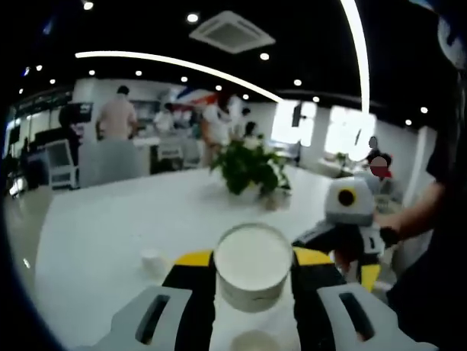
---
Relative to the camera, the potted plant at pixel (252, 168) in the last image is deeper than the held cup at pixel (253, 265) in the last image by 642 millimetres.
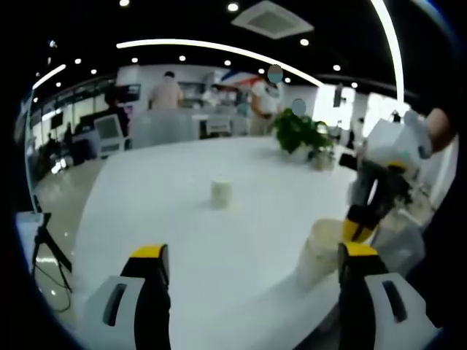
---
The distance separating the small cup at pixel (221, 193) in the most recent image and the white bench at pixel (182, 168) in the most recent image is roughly 336 millimetres.
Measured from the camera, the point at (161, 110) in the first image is 4399 millimetres away.
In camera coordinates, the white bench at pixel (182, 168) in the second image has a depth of 657 millimetres.
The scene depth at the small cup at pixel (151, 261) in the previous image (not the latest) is 312 millimetres.
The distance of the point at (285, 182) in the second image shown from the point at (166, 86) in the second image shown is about 2255 millimetres.
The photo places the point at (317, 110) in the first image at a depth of 4520 millimetres.
